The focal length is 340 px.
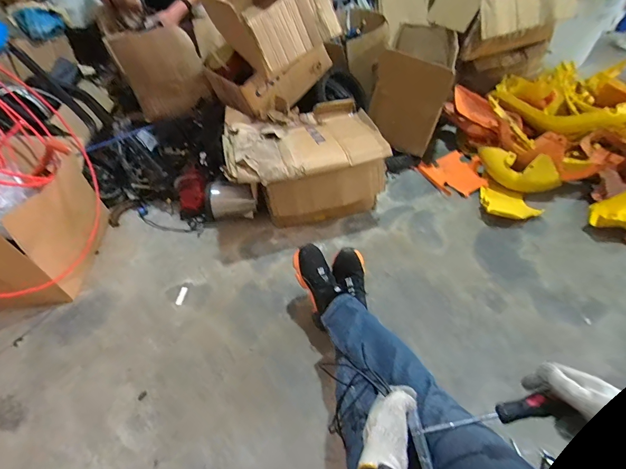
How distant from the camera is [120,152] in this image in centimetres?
150.3

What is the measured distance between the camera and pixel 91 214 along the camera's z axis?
1287mm

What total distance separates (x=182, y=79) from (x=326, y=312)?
1.33m

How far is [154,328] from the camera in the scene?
1.15m

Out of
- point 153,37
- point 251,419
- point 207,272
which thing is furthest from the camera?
point 153,37

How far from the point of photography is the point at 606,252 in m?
1.22

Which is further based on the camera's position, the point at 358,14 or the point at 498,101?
the point at 358,14

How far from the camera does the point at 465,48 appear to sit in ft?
4.65

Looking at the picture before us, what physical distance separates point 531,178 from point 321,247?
2.913ft

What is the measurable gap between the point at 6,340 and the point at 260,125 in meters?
1.14

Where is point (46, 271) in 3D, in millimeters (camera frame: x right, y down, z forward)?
(-883, 123, 1142)

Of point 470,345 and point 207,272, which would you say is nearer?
point 470,345

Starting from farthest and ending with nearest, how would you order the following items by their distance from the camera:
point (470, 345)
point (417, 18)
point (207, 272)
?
point (417, 18), point (207, 272), point (470, 345)

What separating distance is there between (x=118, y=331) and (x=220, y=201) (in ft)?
1.97

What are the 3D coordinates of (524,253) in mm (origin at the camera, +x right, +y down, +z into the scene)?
(787, 70, 1282)

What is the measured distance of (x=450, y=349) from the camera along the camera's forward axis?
41.44 inches

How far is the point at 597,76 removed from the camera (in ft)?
4.93

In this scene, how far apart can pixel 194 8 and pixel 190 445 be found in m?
1.80

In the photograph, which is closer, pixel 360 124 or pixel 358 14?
pixel 360 124

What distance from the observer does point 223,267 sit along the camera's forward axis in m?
1.33

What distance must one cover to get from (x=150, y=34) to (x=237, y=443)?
1645mm

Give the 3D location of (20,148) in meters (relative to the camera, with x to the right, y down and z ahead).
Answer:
(-1.132, -0.332, 1.331)

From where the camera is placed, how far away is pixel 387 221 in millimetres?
1433
